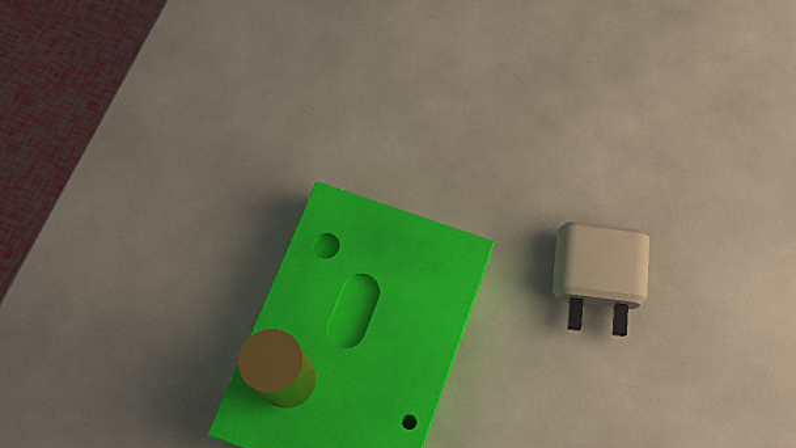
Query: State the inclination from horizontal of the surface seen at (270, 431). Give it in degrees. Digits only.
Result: 0
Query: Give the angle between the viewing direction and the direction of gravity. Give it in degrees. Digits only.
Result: 20
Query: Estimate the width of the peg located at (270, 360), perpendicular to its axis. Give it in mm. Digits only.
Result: 26
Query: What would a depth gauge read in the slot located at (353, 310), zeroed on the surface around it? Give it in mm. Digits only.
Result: 4
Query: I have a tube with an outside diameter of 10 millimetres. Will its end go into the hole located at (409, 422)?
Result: no
